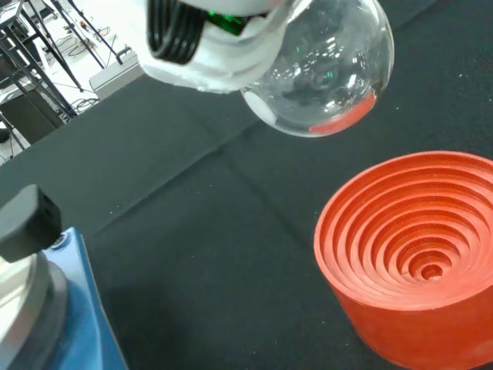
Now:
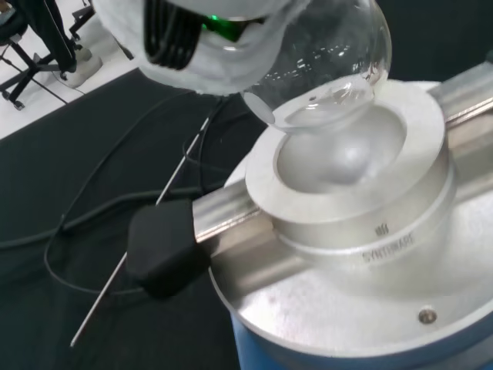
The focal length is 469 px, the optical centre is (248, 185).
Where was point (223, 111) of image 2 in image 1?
out of view
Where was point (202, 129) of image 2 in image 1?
out of view
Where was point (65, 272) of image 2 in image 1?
out of view
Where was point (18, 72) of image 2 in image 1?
out of view
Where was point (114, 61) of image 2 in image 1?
out of view
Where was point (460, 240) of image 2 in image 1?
out of view
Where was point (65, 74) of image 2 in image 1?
out of view
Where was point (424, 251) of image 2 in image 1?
out of view
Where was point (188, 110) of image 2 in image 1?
out of view
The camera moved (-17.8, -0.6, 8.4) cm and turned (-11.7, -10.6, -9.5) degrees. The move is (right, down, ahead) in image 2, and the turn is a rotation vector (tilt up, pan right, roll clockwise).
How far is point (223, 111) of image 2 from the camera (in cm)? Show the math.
Match in image 1: out of view, so can't triangulate
Estimated depth ≈ 47.2 cm
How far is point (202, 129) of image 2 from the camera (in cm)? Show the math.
Match in image 1: out of view, so can't triangulate
Estimated depth ≈ 45.8 cm
